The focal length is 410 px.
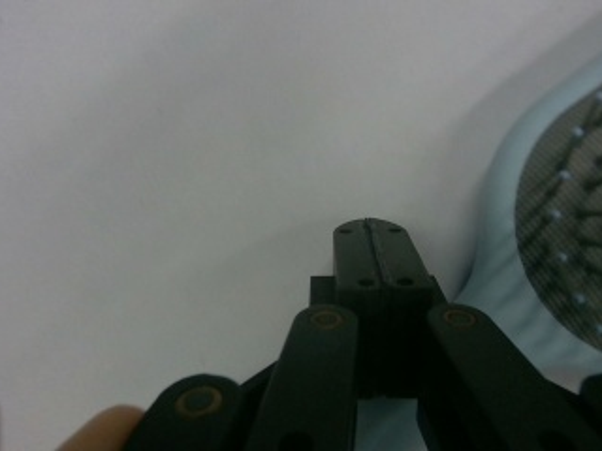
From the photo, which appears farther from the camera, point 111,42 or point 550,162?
point 111,42

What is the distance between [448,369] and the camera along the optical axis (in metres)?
0.063

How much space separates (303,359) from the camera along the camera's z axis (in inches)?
2.47

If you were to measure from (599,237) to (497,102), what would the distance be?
0.161 ft

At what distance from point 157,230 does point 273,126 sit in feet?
0.169

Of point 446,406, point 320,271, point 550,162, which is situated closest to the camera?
point 446,406

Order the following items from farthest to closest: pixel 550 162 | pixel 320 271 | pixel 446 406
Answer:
pixel 320 271, pixel 550 162, pixel 446 406

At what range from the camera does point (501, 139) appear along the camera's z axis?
0.391 feet

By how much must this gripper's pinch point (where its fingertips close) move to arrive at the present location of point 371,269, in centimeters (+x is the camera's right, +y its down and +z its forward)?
(-0.4, 0.2, -2.5)

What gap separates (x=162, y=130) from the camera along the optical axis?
0.141 metres

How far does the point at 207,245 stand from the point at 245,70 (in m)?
0.059

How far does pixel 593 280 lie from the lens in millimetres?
102

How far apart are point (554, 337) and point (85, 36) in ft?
0.590

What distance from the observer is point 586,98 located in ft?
0.334

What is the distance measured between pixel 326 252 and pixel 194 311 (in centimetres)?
4.6

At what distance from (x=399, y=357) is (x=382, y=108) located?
7.9 centimetres

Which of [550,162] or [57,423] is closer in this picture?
[550,162]

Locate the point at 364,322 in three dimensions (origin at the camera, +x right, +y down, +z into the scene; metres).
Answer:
(0.013, 0.020, 0.083)

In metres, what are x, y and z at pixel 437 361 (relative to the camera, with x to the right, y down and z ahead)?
(0.023, 0.023, 0.068)

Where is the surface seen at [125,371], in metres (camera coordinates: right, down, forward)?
(-0.057, 0.047, 0.137)

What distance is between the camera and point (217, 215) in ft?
0.444

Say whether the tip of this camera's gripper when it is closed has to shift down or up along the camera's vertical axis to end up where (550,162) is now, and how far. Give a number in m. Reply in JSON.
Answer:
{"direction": "up", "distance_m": 0.025}

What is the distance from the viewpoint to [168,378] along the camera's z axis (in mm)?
135

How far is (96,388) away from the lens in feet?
0.454

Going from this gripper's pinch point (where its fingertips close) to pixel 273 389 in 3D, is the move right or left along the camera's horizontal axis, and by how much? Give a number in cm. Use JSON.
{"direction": "left", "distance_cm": 2.2}

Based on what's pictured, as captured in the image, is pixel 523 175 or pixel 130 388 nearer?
pixel 523 175

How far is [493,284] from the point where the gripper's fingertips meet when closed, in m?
0.037
